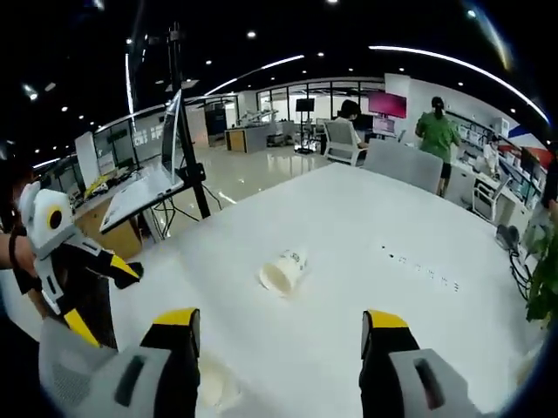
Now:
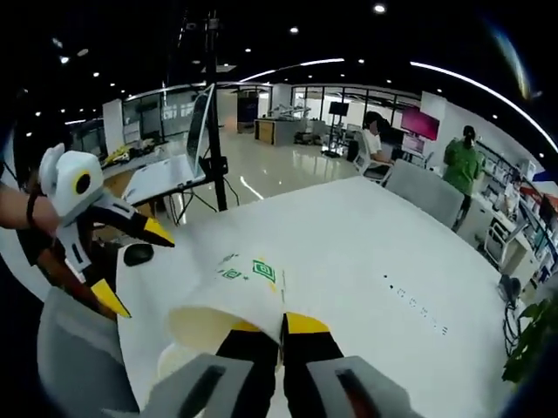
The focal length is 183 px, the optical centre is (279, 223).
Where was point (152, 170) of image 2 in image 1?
[131, 189]
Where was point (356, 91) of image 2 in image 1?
[319, 86]
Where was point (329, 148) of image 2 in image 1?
[301, 146]
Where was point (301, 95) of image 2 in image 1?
[266, 99]
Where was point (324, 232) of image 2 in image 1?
[312, 218]
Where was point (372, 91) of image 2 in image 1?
[336, 82]
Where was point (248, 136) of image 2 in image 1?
[221, 148]
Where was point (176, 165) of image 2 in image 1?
[154, 179]
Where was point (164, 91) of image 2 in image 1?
[132, 117]
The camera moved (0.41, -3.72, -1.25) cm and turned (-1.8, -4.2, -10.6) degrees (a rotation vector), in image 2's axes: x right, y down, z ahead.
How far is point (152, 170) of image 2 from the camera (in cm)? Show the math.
Match in image 1: (131, 189)
Lens distortion: too large to triangulate
Estimated depth ≈ 52.5 cm
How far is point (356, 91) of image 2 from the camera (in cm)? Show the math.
Match in image 1: (319, 86)
Lens distortion: too large to triangulate
Estimated depth ≈ 376.1 cm
